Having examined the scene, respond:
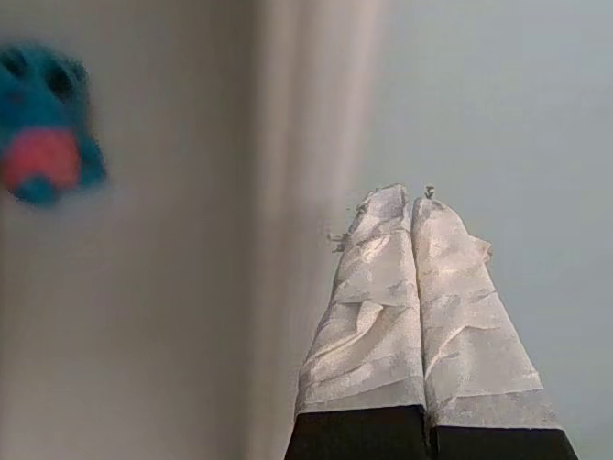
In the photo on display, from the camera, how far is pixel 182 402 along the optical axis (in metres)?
0.538

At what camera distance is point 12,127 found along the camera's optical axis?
547 mm

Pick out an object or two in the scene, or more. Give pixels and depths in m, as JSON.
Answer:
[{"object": "blurry blue toy", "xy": [34, 120], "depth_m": 0.551}]

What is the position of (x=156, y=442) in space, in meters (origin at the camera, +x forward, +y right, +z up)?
(0.505, -0.125, -0.178)

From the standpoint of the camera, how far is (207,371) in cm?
56.7

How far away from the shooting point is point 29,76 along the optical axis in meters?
0.548

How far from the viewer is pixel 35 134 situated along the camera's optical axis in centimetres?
55.1

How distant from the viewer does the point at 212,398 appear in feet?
1.785

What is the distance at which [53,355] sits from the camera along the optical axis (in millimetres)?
571

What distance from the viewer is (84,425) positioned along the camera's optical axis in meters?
0.513
